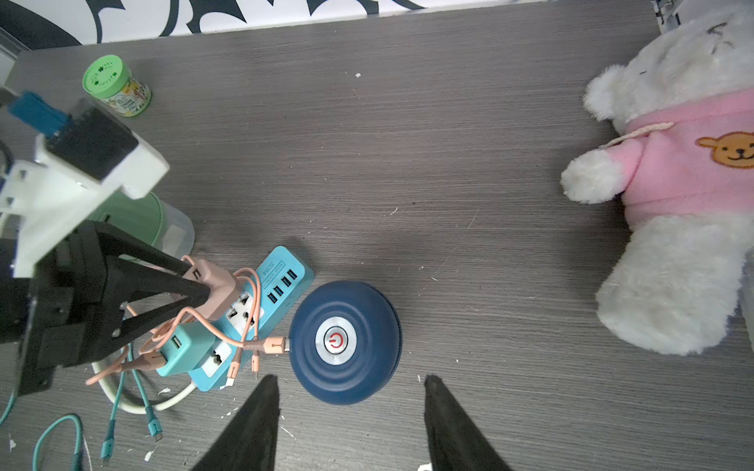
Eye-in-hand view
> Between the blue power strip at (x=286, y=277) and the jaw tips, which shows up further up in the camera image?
The blue power strip at (x=286, y=277).
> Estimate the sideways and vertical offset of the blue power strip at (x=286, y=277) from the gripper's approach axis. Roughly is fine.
9cm left and 8cm down.
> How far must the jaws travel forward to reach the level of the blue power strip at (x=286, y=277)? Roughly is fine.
18cm.
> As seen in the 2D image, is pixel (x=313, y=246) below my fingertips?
No.
